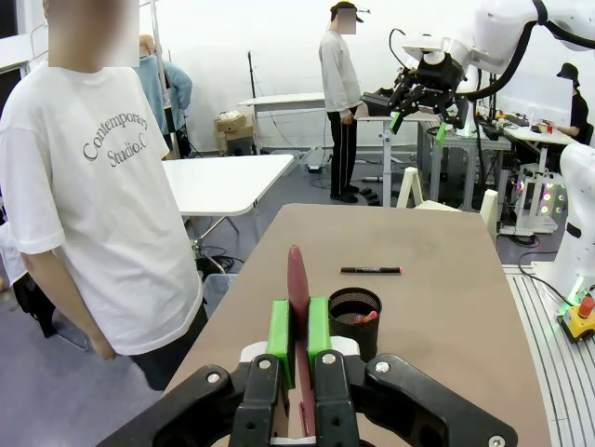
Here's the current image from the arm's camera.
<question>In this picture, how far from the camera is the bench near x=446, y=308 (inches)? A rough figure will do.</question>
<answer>23 in</answer>
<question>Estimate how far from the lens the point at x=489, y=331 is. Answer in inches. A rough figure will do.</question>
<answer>21 in</answer>
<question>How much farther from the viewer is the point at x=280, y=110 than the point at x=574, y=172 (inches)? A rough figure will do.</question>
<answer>122 in</answer>
